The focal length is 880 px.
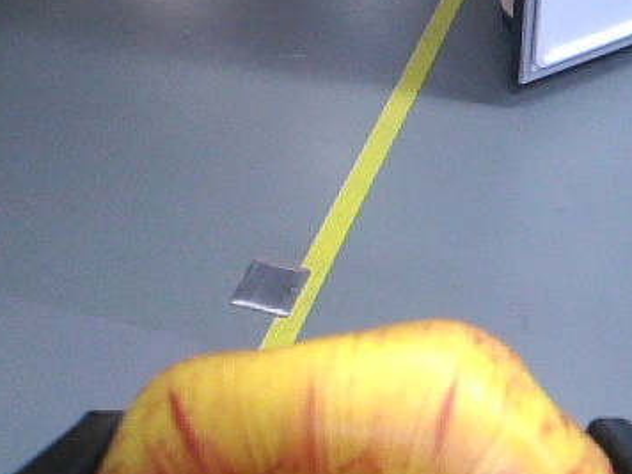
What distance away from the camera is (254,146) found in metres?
1.889

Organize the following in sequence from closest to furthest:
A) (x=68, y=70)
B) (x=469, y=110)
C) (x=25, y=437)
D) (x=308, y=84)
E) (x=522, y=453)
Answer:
(x=522, y=453)
(x=25, y=437)
(x=469, y=110)
(x=308, y=84)
(x=68, y=70)

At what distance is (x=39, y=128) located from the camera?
2.032 metres

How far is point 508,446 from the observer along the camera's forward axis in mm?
91

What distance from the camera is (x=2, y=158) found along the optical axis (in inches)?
77.62

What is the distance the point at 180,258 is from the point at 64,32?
917 millimetres

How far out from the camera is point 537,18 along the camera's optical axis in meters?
1.721

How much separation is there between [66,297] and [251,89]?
669mm

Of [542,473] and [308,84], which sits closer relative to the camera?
[542,473]

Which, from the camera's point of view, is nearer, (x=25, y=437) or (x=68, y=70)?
(x=25, y=437)

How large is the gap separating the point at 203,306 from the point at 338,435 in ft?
4.989

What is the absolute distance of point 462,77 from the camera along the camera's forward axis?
6.449 feet

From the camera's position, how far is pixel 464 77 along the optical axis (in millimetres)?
1965

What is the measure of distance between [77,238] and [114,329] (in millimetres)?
264

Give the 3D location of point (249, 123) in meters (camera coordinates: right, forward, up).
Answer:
(-0.147, 1.949, 0.251)

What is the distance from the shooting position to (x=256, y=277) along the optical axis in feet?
5.339

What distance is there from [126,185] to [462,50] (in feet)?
2.698

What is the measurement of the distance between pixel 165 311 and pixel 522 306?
2.090 feet

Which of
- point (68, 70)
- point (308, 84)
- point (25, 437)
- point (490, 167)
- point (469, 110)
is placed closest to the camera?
point (25, 437)

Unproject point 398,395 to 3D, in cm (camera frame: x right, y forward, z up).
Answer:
(0.9, 9.2, -1.7)

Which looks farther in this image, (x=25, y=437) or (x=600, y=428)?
(x=25, y=437)

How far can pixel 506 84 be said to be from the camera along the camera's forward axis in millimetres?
1926

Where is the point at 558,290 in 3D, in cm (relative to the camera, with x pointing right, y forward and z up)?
(42.3, 151.2, -9.3)
